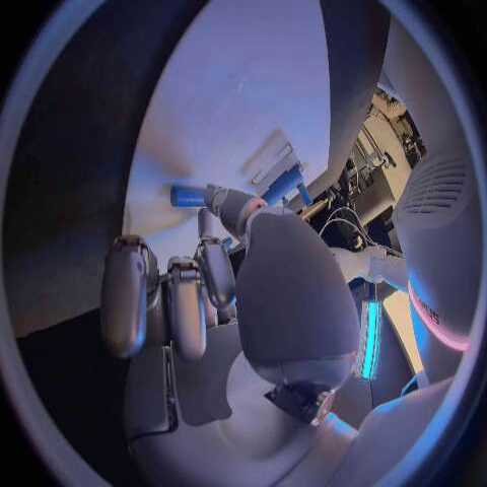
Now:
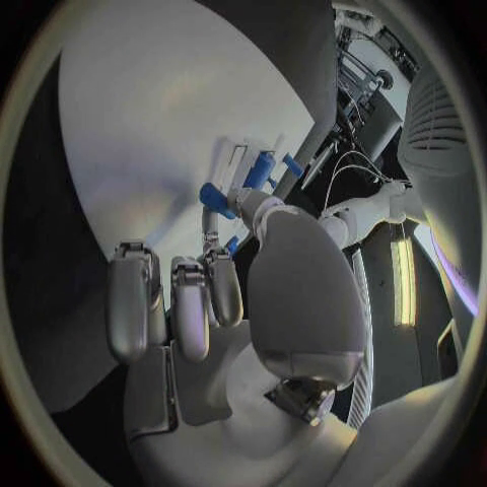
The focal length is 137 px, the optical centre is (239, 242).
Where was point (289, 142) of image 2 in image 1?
[307, 173]
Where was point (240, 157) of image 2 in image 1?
[284, 156]
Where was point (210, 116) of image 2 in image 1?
[284, 106]
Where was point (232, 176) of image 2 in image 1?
[271, 168]
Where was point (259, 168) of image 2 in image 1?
[292, 175]
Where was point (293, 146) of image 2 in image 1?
[307, 179]
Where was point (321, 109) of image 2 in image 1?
[335, 159]
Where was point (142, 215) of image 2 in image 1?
[195, 141]
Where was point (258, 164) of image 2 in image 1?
[292, 171]
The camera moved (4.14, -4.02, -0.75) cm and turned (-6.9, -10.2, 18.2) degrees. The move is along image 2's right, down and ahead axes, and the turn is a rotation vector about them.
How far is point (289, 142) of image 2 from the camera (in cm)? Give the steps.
Match in image 1: (307, 173)
Lens distortion: too large to triangulate
Depth by eye ≈ 21.6 cm
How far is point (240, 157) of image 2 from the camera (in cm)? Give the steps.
Match in image 1: (284, 156)
Lens distortion: too large to triangulate
Depth by eye ≈ 12.2 cm
